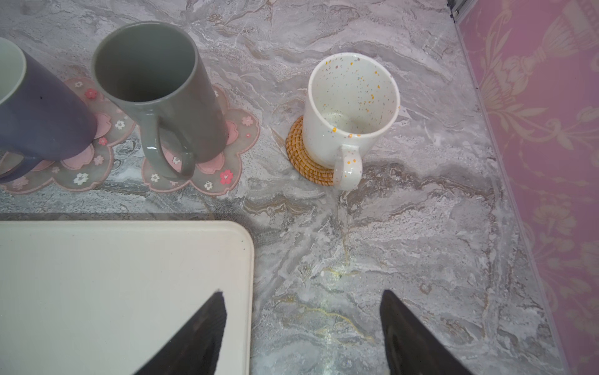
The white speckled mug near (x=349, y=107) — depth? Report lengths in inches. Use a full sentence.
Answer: The z-distance from the camera to the white speckled mug near (x=349, y=107) is 10.8 inches.
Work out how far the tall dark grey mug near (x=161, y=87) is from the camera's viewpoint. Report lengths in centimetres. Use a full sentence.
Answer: The z-distance from the camera to the tall dark grey mug near (x=161, y=87) is 22.9 centimetres.
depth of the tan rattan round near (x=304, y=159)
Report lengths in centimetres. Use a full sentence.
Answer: In this image, the depth of the tan rattan round near (x=304, y=159) is roughly 28.0 centimetres.
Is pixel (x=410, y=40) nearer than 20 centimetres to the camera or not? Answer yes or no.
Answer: No.
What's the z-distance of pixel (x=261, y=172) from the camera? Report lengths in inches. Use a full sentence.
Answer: The range from the camera to pixel (x=261, y=172) is 10.8 inches.
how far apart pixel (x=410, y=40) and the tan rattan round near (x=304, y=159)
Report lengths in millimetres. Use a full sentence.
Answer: A string stretched from pixel (x=410, y=40) to the tan rattan round near (x=304, y=159) would measure 291 millimetres.
